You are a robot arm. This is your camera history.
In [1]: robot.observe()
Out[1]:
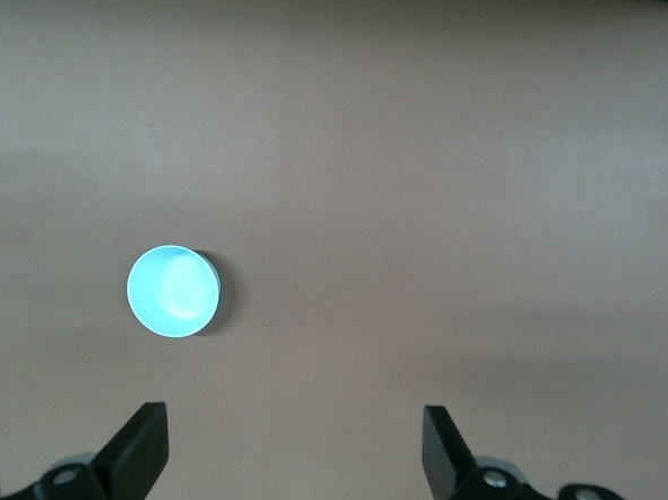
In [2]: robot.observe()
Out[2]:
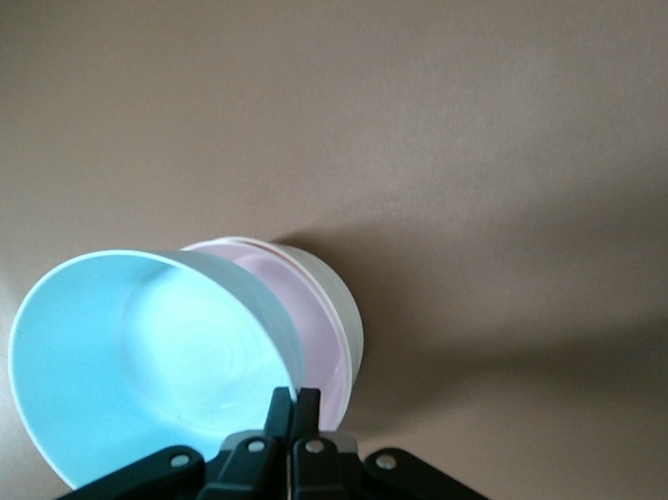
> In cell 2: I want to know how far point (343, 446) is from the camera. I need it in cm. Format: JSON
{"result_cm": 12.5}
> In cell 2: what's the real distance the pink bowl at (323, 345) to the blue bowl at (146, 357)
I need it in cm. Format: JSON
{"result_cm": 8.3}
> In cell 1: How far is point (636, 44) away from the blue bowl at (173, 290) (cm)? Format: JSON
{"result_cm": 65.8}
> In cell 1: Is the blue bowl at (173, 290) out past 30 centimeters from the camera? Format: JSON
{"result": true}
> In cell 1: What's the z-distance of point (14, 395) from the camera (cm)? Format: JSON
{"result_cm": 61.9}
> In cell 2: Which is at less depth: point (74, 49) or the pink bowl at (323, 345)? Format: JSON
{"result": "pink bowl at (323, 345)"}
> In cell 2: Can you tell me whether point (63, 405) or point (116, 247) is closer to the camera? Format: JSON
{"result": "point (63, 405)"}
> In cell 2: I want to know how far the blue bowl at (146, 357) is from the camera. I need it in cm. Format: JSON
{"result_cm": 19.4}
